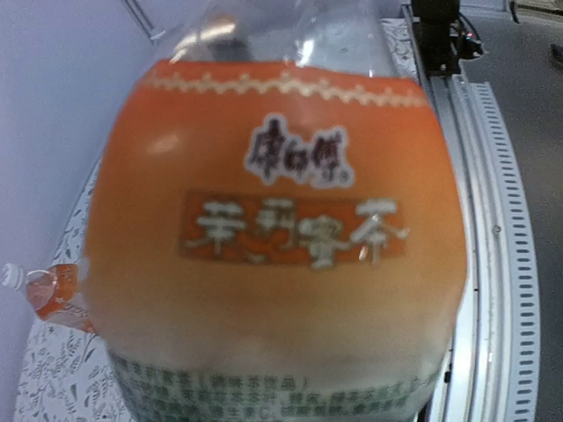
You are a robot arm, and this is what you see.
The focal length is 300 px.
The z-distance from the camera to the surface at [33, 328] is 45 cm.
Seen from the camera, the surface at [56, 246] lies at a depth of 55 cm.
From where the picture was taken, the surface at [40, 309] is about 28 cm away.
